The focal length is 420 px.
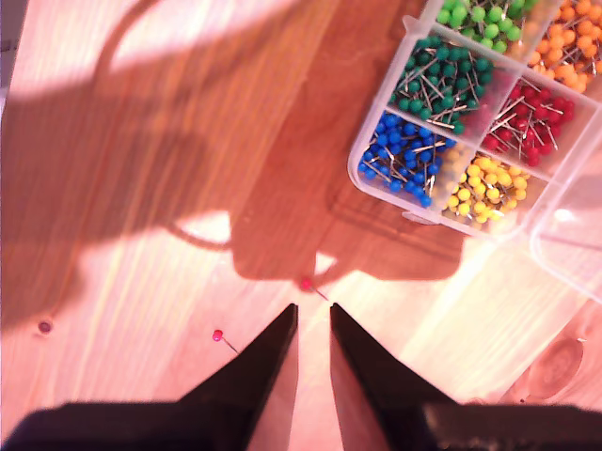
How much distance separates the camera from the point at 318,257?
0.536 ft

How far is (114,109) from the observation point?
142 millimetres

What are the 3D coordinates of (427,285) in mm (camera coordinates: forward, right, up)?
(168, 47, -23)

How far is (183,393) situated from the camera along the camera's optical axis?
0.622 feet

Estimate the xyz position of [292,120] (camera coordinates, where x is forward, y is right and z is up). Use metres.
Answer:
(0.143, -0.005, 0.036)

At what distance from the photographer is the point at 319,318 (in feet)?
0.572

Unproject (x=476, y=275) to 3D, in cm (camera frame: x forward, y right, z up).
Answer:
(16.6, 6.6, -1.9)

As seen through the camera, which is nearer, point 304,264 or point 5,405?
point 304,264

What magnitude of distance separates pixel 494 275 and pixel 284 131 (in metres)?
0.098

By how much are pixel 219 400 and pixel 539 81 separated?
0.415 feet

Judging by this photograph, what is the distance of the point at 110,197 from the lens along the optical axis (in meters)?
0.154

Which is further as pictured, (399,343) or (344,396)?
(399,343)

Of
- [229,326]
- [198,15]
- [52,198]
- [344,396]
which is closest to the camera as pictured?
[344,396]

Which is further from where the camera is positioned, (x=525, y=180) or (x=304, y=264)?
(x=304, y=264)

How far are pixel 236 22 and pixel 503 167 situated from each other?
0.099 meters

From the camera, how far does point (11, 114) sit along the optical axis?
5.62 inches

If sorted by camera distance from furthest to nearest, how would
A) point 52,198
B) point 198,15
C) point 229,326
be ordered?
point 229,326
point 52,198
point 198,15

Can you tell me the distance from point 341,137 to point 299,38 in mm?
34

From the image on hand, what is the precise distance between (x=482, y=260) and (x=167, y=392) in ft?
0.474

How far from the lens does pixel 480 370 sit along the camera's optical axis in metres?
0.184

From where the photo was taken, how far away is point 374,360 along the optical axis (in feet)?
0.308

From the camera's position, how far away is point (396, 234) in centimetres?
15.9

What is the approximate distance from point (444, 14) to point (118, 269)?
14.3 centimetres
